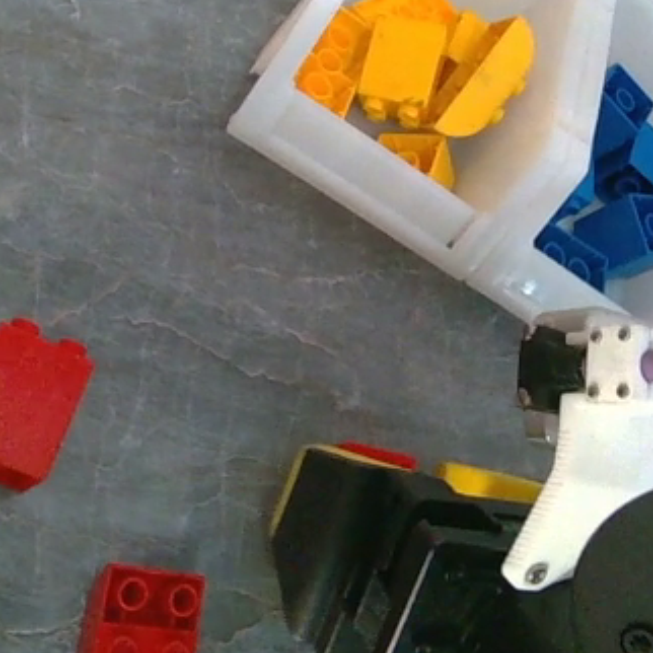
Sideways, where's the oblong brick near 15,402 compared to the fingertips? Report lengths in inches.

3.4 in left

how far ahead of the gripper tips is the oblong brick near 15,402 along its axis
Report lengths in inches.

Approximately 4.5 in

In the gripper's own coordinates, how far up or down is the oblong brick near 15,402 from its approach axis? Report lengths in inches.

3.0 in down

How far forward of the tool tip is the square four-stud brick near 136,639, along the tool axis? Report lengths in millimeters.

Approximately 87 mm

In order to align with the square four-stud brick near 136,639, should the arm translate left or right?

Left

